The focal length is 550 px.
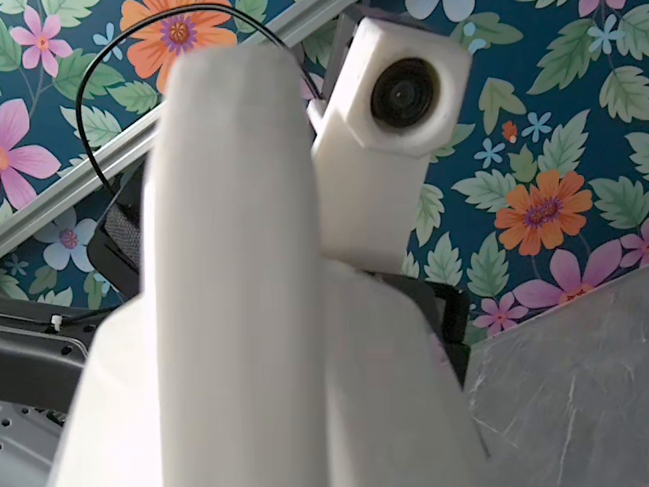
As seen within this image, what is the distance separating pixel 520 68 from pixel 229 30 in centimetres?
30.1

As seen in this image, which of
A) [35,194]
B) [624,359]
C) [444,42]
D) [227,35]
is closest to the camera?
[444,42]

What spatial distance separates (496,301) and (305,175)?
0.69 metres

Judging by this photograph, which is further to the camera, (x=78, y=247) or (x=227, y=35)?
(x=78, y=247)

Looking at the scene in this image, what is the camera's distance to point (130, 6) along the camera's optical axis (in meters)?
0.58

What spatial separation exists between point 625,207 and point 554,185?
0.280 feet

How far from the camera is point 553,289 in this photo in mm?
711

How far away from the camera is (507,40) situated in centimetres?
60.7

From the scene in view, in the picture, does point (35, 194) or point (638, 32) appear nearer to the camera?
point (638, 32)

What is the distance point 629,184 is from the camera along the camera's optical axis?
664mm

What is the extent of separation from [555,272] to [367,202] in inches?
22.45

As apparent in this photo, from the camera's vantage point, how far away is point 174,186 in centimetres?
6.1

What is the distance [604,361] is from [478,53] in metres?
0.31

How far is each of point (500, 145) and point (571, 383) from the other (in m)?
0.25

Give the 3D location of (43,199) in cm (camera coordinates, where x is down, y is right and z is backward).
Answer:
(-4.7, -32.2, -61.5)

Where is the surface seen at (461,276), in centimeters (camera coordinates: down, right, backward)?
(4.2, 16.7, -70.3)

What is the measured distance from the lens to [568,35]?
60.6 centimetres

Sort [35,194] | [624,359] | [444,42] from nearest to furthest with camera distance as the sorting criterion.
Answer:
[444,42] < [624,359] < [35,194]

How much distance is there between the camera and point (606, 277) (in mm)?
705

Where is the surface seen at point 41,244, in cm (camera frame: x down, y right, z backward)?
(0.1, -35.7, -67.2)

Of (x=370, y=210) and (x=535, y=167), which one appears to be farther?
(x=535, y=167)

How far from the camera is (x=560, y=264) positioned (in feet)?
2.29

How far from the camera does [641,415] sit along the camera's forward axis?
0.48m
